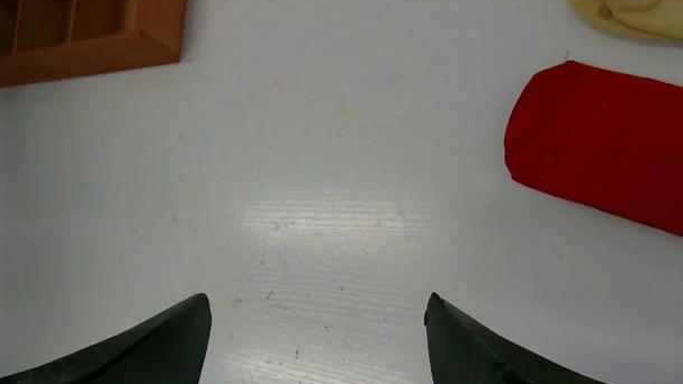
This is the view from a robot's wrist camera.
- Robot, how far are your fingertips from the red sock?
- 0.218 m.
